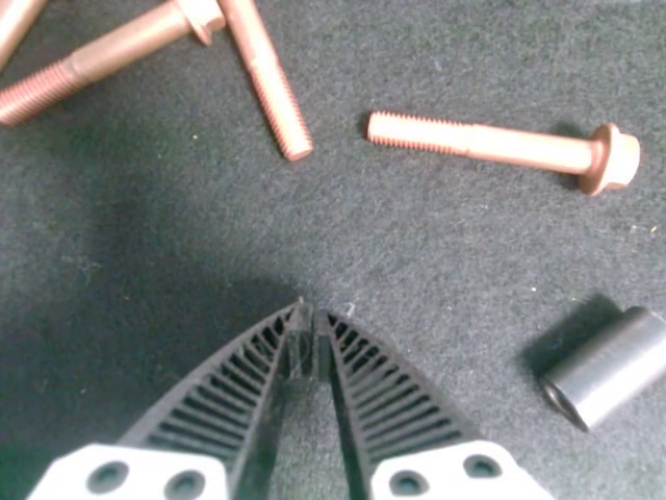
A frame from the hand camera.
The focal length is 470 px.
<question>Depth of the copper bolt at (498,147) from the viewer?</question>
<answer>14.1 centimetres</answer>
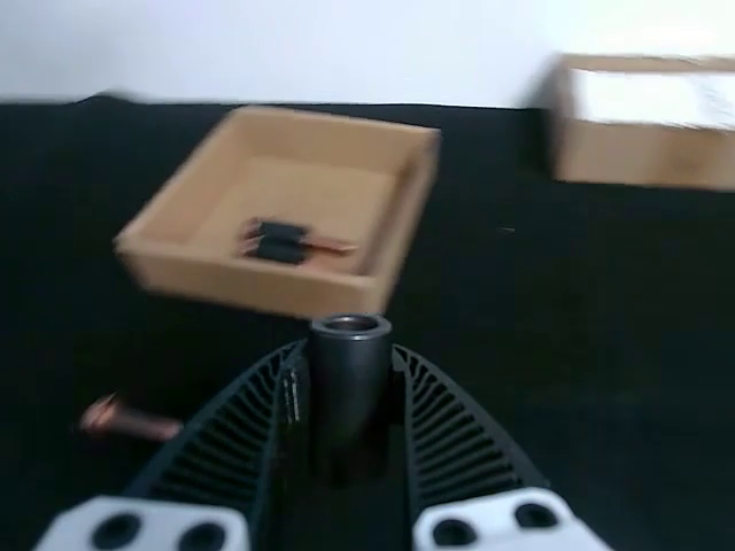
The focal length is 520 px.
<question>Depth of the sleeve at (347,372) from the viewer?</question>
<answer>11.7 centimetres</answer>
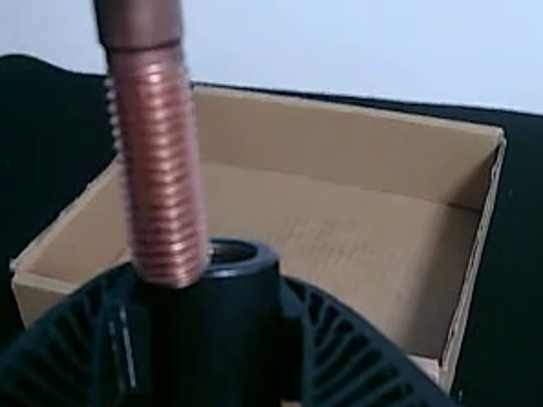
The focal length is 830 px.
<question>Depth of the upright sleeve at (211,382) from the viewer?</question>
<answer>11.9 centimetres</answer>
